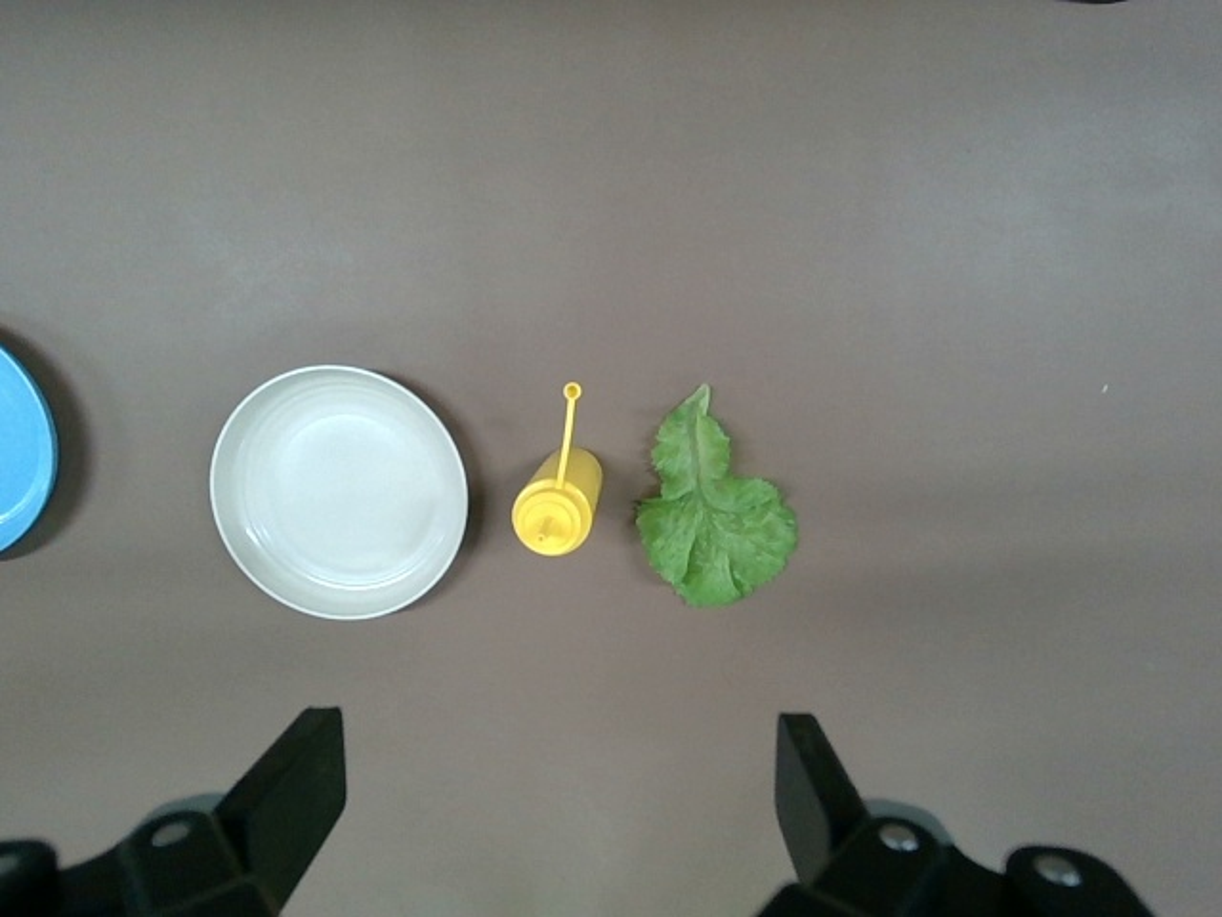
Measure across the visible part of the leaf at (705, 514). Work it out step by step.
Actual size ≈ 14.0 cm
Edge pixels: (656, 442), (755, 587)
Size in pixels = √((755 - 656)² + (587 - 442)²) = 176 px
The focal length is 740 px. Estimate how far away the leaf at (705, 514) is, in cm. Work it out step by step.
Distance = focal length × actual size / size in pixels = 740 × 14.0 / 176 = 58.9 cm
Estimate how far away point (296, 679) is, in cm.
61.6
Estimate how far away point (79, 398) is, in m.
0.582
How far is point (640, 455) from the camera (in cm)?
57.9
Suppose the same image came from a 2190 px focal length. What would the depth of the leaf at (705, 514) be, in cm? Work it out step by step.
Distance = focal length × actual size / size in pixels = 2190 × 14.0 / 176 = 174.2 cm
